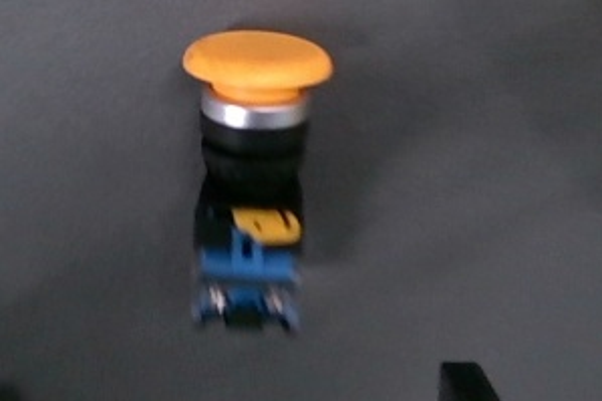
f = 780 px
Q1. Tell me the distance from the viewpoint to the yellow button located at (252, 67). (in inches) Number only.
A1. 7.5

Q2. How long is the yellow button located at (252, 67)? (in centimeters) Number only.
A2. 3.7

